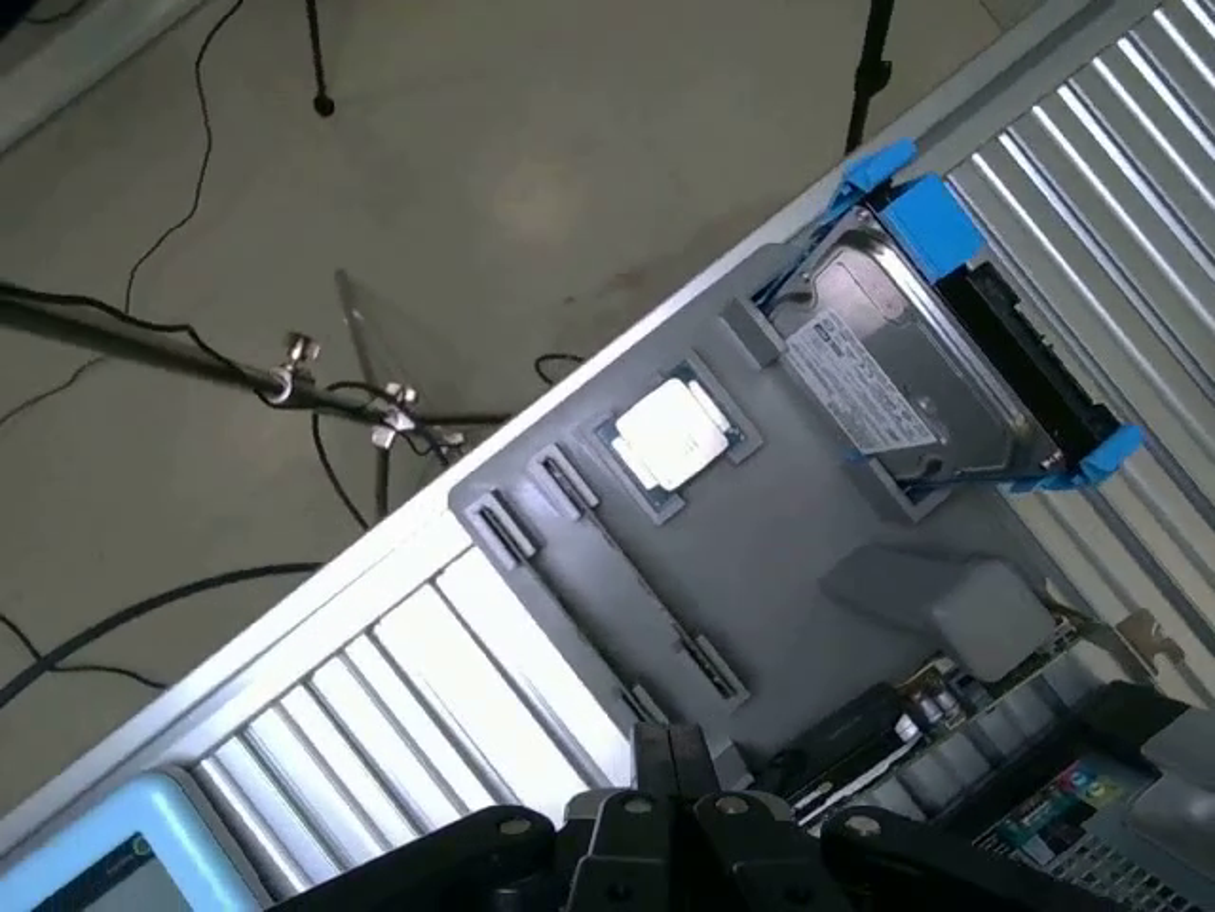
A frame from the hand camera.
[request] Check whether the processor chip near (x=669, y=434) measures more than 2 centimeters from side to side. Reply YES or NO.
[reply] YES
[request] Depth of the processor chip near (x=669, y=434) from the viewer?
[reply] 34.5 centimeters
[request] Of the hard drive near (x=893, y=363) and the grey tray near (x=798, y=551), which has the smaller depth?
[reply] the hard drive
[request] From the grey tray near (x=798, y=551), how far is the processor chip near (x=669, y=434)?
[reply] 8.5 centimeters
